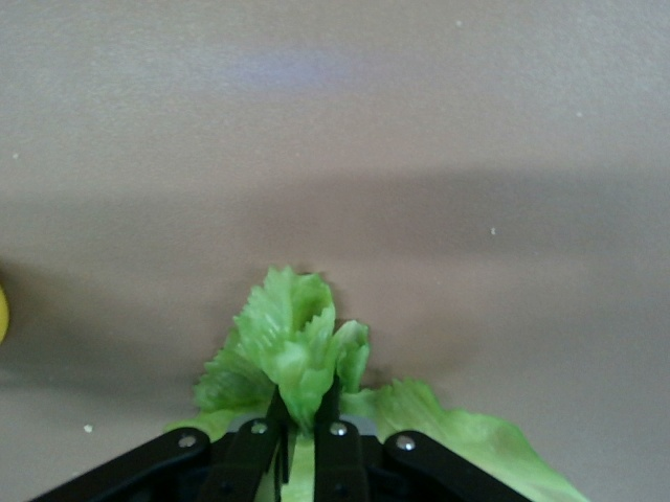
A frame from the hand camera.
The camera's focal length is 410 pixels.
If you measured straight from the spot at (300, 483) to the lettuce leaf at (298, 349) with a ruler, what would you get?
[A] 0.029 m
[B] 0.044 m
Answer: B
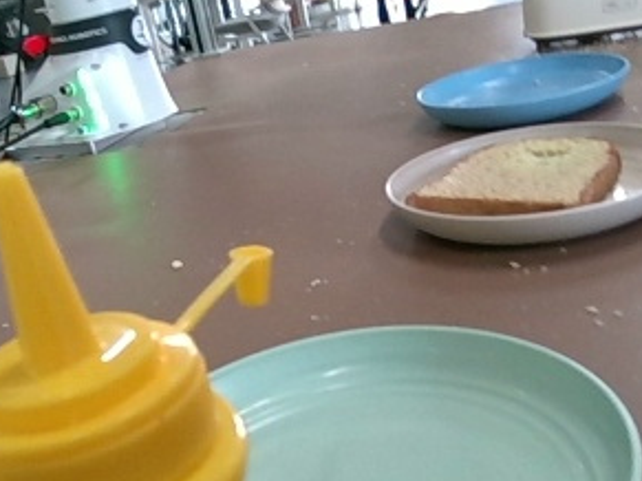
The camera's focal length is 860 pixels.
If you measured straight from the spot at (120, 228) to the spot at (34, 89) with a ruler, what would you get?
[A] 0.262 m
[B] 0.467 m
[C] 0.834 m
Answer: B
